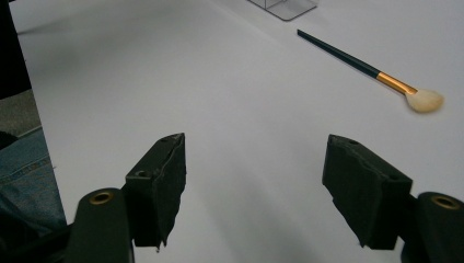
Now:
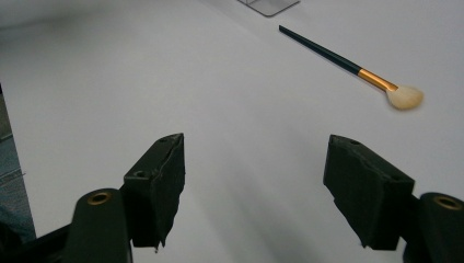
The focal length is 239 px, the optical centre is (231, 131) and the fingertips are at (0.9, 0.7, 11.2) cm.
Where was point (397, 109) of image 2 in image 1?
[417, 111]
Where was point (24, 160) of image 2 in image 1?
[54, 154]
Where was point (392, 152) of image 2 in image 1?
[412, 154]
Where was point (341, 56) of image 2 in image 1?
[359, 59]
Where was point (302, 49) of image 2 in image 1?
[320, 53]
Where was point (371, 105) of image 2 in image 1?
[389, 108]
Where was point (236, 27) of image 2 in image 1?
[255, 31]
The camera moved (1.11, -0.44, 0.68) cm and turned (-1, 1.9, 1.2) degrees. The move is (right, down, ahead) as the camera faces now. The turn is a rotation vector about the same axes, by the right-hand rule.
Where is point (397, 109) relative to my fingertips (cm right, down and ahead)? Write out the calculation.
In image 1: (417, 111)
Lens distortion: small
Without the rotation = (417, 111) rotated by (1, -1.9, -1.2) degrees = (404, 104)
Shift in x = 404 - 397 = 7 px, too small to triangulate
Depth ~ 20.2 cm
Right of the camera ~ 14.2 cm
Down from the camera ~ -1.9 cm
Offset = (right, down, depth) - fingertips = (14.2, -1.9, 20.2) - (0.9, 0.7, 11.2) = (13.3, -2.6, 9.0) cm
Between the fingers? no
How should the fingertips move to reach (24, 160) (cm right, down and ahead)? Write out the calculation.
In image 1: (54, 154)
Lens distortion: small
Without the rotation = (54, 154) rotated by (1, -1.9, -1.2) degrees = (42, 154)
Shift in x = 42 - 24 = 18 px
Pixels from centre = 42 - 231 = -189 px
Depth = (focal length * move right - pixels from centre * move ahead) / shift = (239 * 1.11 - (-189) * 0.68) / 18 = (265.29 - (-128.52)) / 18 = 393.81 / 18 = 21.9 cm
Right of the camera ~ -19.2 cm
Down from the camera ~ 2.7 cm
Offset = (right, down, depth) - fingertips = (-19.2, 2.7, 21.9) - (0.9, 0.7, 11.2) = (-20.1, 2.0, 10.7) cm
Between the fingers? no
